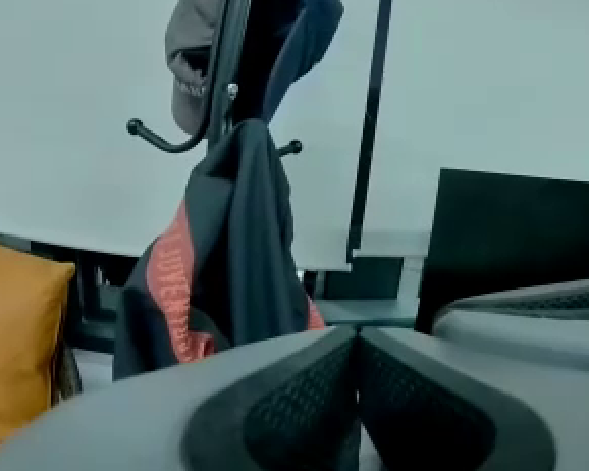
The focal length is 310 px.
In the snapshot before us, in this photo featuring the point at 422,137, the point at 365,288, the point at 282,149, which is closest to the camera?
the point at 282,149

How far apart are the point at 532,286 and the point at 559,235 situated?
0.081 meters

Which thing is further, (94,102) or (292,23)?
(94,102)

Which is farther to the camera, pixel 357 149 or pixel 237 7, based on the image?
pixel 357 149

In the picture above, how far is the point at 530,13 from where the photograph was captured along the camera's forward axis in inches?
26.10

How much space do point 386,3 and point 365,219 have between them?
58.1 cm

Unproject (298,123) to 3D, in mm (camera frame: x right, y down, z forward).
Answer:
(4, -262, 692)

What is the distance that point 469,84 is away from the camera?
71.2 centimetres

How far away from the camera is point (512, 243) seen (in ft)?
1.234

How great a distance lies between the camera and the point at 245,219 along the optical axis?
0.210 metres

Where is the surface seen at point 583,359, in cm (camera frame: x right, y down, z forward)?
(7.1, 3.6, 5.7)

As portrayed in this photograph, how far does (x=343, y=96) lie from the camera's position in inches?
27.01

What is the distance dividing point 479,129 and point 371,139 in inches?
13.90

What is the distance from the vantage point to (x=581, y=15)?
2.211ft

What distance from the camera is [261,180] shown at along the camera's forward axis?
0.687 ft

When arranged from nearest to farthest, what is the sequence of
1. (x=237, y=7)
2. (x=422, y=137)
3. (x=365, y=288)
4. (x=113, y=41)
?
(x=237, y=7) < (x=113, y=41) < (x=422, y=137) < (x=365, y=288)

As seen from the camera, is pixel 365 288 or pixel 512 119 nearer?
pixel 512 119

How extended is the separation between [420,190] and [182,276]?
0.728 metres

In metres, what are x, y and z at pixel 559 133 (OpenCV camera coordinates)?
(0.927, -0.332, 0.792)

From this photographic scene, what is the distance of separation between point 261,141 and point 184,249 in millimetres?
88

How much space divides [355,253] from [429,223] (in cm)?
22.9

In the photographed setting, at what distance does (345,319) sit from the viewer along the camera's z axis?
1.201m

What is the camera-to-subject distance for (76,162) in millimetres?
657
